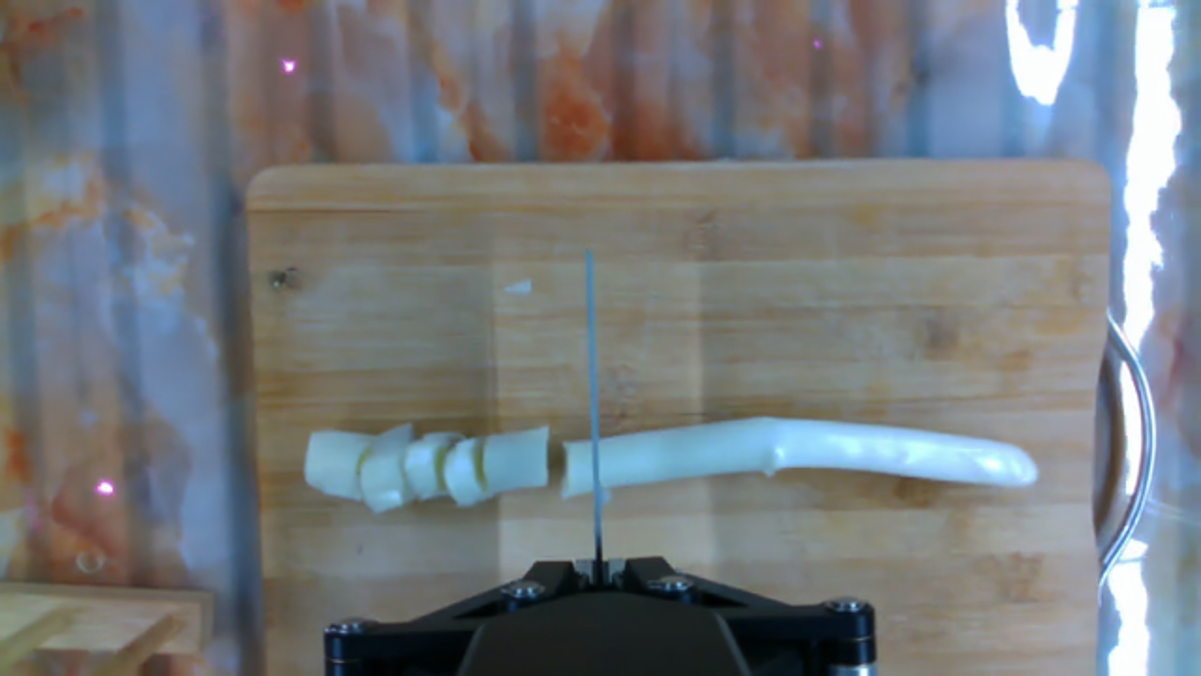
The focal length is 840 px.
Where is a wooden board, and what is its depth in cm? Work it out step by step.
Position in the image: (873, 291)
Edges: (258, 418), (1093, 418)
Span in the image = 1093 - 258 = 835 px
Physical span ≈ 33.2 cm
Distance = focal length · physical span / span in the image = 840 · 33.2 / 835 = 33.4 cm
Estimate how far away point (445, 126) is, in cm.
34.0
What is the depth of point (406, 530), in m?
0.33
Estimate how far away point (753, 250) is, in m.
0.33
